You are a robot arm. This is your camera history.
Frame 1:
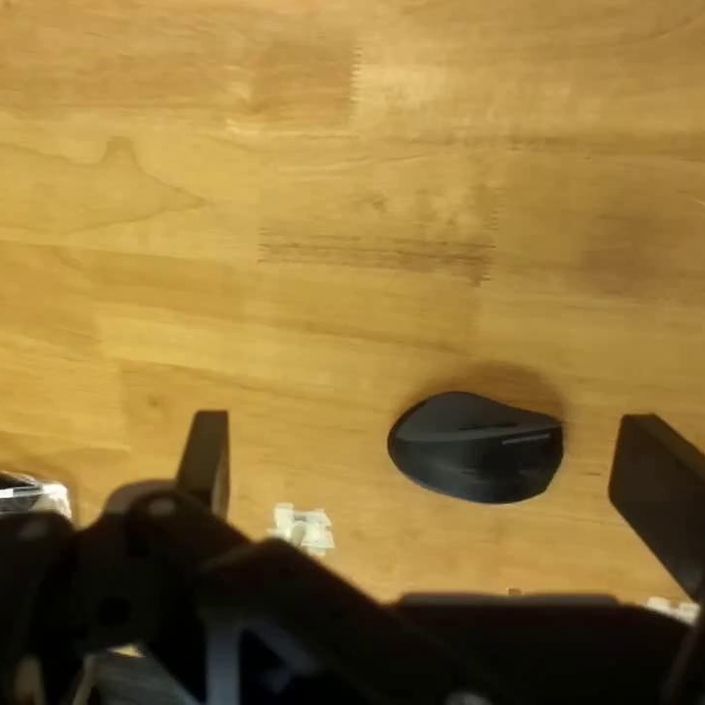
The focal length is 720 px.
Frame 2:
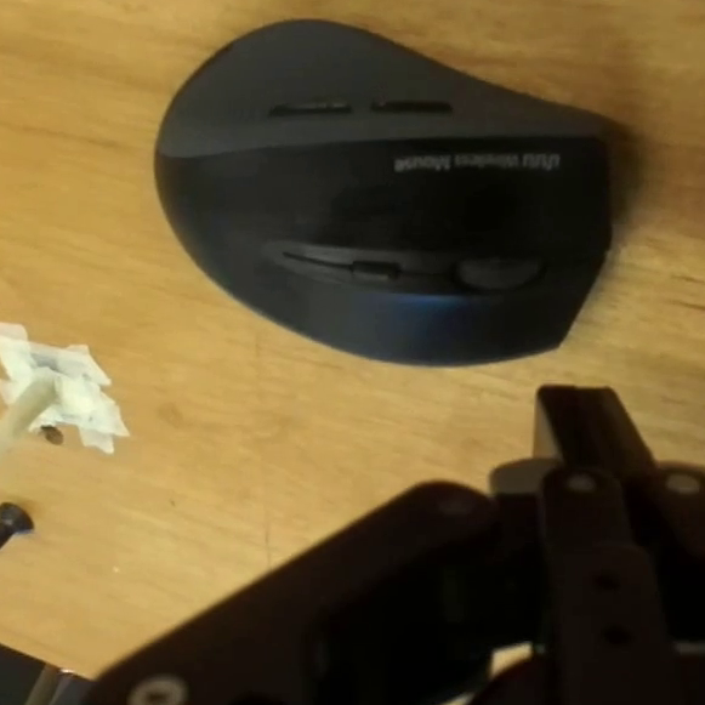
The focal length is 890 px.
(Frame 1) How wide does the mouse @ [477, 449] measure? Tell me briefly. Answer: The mouse @ [477, 449] measures 6.4 centimeters across.
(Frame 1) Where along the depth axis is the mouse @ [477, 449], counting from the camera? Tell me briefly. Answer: The range from the camera to the mouse @ [477, 449] is 42.1 centimeters.
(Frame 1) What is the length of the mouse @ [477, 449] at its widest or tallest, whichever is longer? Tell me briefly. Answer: The true length of the mouse @ [477, 449], not its pixel size, is 10.2 centimeters.
